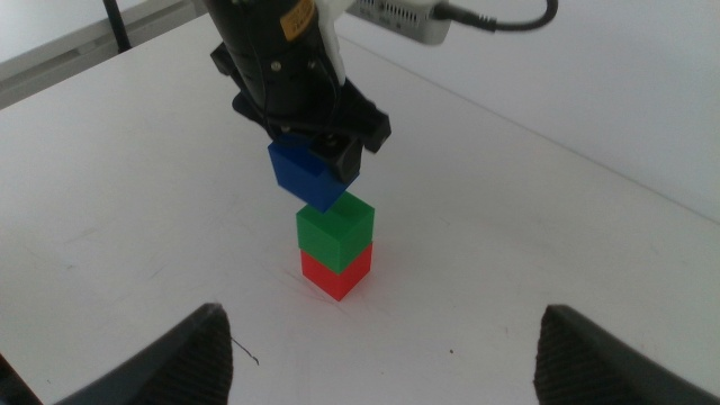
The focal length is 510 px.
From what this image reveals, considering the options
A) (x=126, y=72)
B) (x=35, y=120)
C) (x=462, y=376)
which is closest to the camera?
(x=462, y=376)

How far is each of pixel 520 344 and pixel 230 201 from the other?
34.3 cm

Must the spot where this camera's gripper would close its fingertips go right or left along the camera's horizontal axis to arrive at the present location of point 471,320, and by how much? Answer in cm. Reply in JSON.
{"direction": "right", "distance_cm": 11.0}

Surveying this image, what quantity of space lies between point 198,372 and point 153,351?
0.033 feet

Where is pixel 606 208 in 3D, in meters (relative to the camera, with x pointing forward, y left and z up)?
(0.614, -0.306, -0.004)

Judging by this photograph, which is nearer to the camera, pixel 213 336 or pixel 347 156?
pixel 213 336

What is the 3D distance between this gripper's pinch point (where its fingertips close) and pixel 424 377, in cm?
36.6

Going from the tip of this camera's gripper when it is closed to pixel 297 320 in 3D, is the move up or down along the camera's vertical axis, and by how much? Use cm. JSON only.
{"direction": "down", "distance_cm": 7.9}

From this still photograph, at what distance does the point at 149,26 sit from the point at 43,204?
0.452 metres

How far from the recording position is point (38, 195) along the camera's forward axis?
1.870 ft

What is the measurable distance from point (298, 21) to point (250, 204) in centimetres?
34.4

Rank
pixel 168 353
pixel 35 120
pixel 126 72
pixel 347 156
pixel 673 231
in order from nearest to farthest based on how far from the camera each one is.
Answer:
1. pixel 168 353
2. pixel 347 156
3. pixel 673 231
4. pixel 35 120
5. pixel 126 72

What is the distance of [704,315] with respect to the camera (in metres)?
0.520

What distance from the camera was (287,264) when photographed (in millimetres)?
530

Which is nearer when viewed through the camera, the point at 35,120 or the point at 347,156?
the point at 347,156

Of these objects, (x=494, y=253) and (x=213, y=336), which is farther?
(x=494, y=253)

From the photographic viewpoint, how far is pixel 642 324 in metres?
0.509

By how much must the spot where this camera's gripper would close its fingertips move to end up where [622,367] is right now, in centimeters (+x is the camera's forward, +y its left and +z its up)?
(-3.1, -3.9, 0.4)

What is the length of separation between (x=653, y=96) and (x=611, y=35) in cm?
8.4

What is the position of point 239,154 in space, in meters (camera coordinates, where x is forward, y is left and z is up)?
(0.633, 0.142, 0.063)

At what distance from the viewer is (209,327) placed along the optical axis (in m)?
0.101

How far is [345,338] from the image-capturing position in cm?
48.0

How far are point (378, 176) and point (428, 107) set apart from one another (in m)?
0.161

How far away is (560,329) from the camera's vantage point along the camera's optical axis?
0.107 m

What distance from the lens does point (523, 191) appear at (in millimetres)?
625

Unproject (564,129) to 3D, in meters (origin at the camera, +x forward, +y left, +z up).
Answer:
(0.672, -0.278, 0.099)

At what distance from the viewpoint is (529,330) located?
0.497 metres
